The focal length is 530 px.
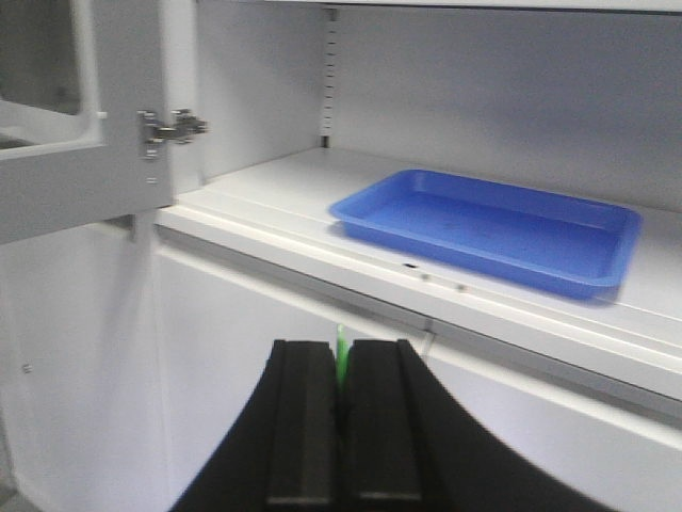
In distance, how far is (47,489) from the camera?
1092 mm

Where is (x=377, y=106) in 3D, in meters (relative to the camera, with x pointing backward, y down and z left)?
(-0.973, -0.244, -0.068)

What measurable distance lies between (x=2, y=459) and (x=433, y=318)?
114.9 centimetres

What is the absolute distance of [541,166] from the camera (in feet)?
2.774

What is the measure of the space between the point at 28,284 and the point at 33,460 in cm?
43.8

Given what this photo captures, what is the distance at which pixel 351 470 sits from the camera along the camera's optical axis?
0.078 m

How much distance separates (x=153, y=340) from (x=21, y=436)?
1.847 feet

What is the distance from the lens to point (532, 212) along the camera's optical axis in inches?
28.10

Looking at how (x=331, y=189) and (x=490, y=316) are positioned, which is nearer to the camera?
(x=490, y=316)

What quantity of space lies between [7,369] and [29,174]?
2.117 ft

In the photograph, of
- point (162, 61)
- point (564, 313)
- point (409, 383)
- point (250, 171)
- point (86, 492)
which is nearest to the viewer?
point (409, 383)

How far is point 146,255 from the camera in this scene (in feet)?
2.398

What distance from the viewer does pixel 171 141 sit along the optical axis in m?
0.696

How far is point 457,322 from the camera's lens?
1.654 feet

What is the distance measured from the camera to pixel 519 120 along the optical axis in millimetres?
843

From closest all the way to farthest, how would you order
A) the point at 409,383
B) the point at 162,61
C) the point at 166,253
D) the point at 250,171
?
1. the point at 409,383
2. the point at 162,61
3. the point at 166,253
4. the point at 250,171

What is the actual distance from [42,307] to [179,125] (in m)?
0.439

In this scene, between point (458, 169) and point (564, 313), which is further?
point (458, 169)

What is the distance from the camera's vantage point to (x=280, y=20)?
2.836ft

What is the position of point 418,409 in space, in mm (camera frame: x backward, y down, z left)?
(-86, 28, -13)

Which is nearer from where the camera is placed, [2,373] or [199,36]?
[199,36]

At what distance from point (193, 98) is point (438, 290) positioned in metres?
0.431

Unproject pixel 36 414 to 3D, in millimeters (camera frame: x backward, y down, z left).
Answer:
(-1013, 336, 579)
